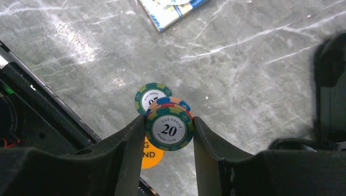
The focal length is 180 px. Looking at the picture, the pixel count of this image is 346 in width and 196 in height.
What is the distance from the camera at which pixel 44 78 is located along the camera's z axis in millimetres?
169

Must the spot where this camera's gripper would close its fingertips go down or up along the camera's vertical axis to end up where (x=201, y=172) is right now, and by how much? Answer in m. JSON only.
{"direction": "down", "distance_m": 0.023}

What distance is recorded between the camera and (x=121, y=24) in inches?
6.33

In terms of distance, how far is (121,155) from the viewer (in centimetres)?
8.3

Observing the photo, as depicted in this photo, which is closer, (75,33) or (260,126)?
(75,33)

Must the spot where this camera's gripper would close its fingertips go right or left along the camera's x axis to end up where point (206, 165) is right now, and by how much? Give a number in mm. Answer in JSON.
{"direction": "right", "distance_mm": 20}

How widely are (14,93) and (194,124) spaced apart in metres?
0.167

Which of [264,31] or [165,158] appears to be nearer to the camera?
[264,31]

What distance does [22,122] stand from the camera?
171mm

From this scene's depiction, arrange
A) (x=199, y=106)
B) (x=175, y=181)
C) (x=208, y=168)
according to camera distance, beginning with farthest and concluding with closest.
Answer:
(x=175, y=181)
(x=199, y=106)
(x=208, y=168)

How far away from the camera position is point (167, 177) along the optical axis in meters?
0.212

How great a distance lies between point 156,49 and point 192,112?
7.5 centimetres

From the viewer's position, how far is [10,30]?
15.6 cm

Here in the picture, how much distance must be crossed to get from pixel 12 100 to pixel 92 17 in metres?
0.106

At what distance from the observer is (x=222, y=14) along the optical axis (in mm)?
165

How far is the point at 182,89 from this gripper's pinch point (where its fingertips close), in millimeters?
44

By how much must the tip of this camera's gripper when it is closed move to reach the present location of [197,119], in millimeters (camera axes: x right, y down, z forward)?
(22, -2, -18)

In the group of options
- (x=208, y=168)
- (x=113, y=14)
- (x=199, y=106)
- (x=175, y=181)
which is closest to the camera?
(x=208, y=168)

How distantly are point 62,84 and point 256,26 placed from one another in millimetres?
197

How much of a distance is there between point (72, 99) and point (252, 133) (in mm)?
198

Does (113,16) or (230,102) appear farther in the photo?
(230,102)

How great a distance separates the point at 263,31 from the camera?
6.76 inches

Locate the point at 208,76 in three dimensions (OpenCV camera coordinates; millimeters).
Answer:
(33, -21, 180)

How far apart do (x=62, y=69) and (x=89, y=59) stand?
29mm

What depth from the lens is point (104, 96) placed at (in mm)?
179

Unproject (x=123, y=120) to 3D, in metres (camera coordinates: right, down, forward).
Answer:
(-0.056, 0.025, 0.188)

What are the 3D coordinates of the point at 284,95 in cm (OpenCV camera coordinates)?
(11.8, -0.2, 19.2)
